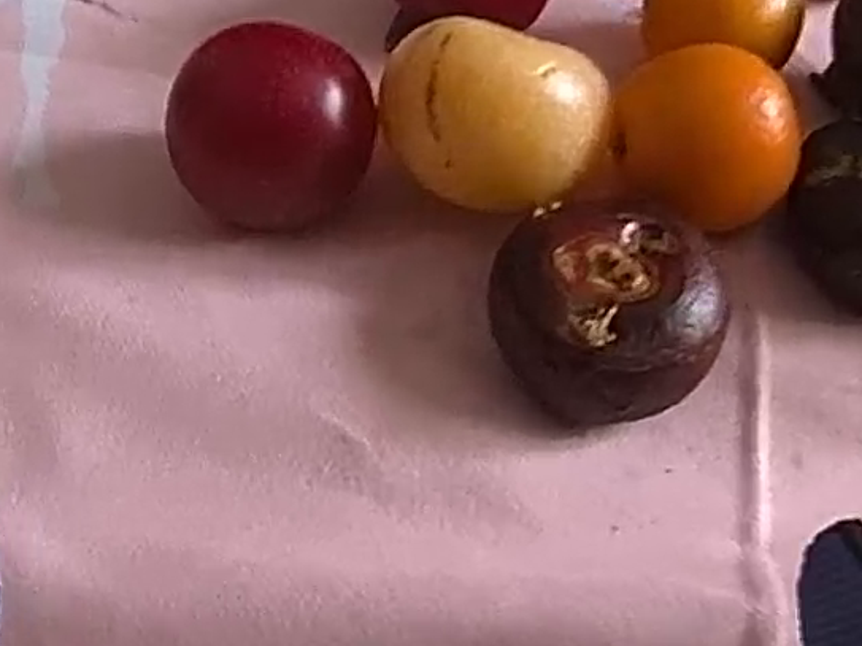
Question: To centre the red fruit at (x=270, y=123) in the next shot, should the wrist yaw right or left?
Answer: Left

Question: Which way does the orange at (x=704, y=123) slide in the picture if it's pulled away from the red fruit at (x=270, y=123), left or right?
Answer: Right

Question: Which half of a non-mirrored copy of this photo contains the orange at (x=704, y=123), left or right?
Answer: Right

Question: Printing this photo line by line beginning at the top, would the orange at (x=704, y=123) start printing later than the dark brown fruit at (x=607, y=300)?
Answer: No

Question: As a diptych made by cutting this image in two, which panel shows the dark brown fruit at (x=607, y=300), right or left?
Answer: Right

